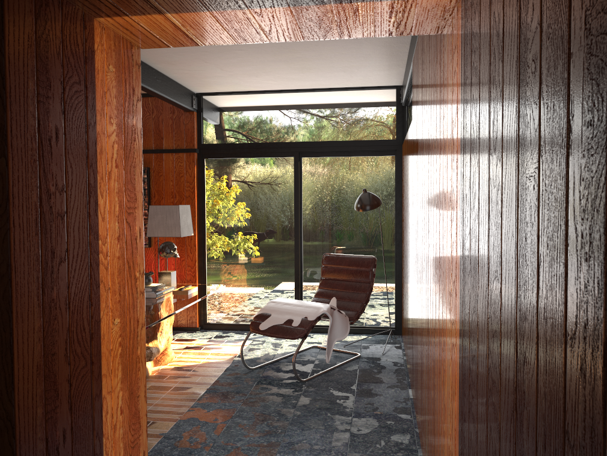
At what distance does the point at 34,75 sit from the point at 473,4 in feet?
3.71

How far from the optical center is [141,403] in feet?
6.57

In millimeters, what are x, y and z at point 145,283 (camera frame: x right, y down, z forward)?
(-1294, 454, 4380)

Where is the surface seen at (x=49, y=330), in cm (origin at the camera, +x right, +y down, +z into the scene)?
(-69, 28, 145)

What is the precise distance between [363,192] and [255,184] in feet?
4.38

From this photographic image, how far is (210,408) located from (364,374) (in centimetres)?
130

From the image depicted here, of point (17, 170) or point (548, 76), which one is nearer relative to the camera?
point (548, 76)

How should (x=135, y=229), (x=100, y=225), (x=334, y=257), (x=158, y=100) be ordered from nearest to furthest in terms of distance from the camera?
1. (x=100, y=225)
2. (x=135, y=229)
3. (x=334, y=257)
4. (x=158, y=100)

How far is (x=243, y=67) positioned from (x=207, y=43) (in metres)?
2.87

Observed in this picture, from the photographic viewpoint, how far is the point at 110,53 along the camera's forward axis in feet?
5.81

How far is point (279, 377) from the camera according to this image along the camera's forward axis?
4232 millimetres

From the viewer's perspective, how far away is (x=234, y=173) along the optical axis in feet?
18.9

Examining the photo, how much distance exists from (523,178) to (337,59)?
3.86 meters

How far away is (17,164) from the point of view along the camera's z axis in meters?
1.32

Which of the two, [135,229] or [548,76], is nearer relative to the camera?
[548,76]

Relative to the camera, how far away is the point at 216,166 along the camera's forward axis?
5.78m

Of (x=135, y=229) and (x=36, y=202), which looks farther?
(x=135, y=229)

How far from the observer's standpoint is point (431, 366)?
2386mm

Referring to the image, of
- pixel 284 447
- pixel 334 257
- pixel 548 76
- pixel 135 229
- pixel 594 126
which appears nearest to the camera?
pixel 594 126

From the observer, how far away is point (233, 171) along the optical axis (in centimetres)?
576

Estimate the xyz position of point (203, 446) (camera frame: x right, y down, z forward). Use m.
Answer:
(-0.57, 1.24, 3.02)

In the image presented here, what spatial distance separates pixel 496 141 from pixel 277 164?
4706 mm

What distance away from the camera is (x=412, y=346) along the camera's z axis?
380 cm
